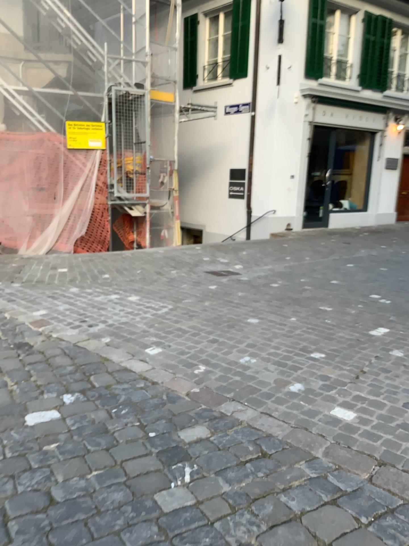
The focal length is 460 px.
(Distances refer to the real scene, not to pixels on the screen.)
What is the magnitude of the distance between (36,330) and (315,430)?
7.67 ft

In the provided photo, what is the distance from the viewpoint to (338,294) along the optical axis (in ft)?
16.2

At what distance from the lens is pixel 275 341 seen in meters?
3.49

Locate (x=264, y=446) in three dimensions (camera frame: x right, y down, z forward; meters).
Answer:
(0.28, 0.84, 2.14)

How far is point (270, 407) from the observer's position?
8.19 feet

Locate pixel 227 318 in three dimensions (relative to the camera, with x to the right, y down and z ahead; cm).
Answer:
(22, 45, 407)

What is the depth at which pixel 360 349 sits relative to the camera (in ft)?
10.9

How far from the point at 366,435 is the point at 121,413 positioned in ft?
4.06

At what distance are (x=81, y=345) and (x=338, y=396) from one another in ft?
6.01

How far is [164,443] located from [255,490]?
0.52 meters

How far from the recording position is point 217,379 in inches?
112

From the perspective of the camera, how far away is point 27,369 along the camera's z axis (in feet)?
9.51

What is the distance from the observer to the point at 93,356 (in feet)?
10.4

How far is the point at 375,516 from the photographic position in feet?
5.57

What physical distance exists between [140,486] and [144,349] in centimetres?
152

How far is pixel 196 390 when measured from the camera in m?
2.69

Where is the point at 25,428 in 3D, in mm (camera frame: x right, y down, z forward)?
(-865, 785, 2219)

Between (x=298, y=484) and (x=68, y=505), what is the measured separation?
90cm
